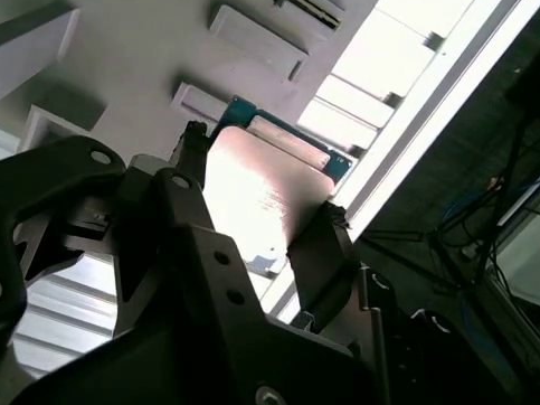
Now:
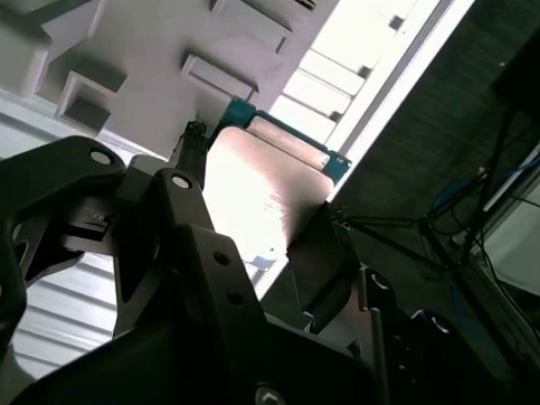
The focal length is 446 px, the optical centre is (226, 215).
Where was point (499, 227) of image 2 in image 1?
[512, 241]
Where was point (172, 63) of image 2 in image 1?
[162, 90]
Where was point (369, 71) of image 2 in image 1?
[400, 99]
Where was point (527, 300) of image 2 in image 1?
[538, 314]
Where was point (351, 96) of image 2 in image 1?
[377, 129]
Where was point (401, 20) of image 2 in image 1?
[442, 39]
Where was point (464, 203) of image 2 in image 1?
[476, 215]
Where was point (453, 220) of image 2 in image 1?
[463, 232]
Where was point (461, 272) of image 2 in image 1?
[474, 291]
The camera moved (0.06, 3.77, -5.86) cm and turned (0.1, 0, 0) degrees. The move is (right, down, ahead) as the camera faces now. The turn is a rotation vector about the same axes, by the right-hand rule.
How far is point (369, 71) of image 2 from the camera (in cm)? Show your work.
Same point in image 1: (400, 99)
Lens distortion: small
With the camera's turn undone = (400, 99) rotated by (-0.1, 0, 0) degrees = (400, 100)
Shift in x = 400 − 369 = 31 px
Pixels from centre = 400 − 226 = 174 px
Depth = (focal length × move right − pixels from centre × move ahead) ÷ shift = (446 × 0.06 − 174 × (-5.86)) ÷ 31 = (26.76 − (-1019.64)) ÷ 31 = 1046.4 ÷ 31 = 33.8 cm
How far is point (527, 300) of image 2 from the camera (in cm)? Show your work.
Same point in image 1: (538, 314)
Lens distortion: small
With the camera's turn undone = (538, 314) rotated by (-0.1, 0, 0) degrees = (538, 315)
Shift in y = 315 − 300 = 15 px
Pixels from centre = 315 − 215 = 100 px
Depth = (focal length × move down − pixels from centre × move ahead) ÷ shift = (446 × 3.77 − 100 × (-5.86)) ÷ 15 = (1681.42 − (-586)) ÷ 15 = 2267.42 ÷ 15 = 151.2 cm
